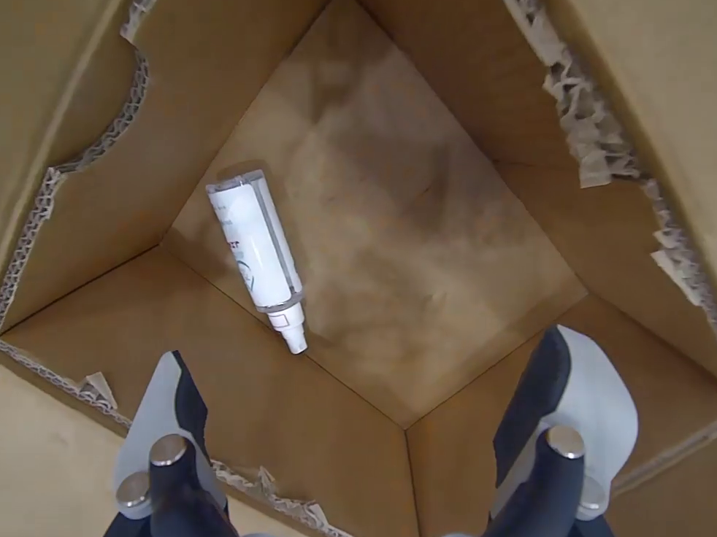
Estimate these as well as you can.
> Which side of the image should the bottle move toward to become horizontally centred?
Right.
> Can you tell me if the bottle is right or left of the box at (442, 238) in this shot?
Left.
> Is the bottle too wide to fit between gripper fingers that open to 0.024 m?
Yes.
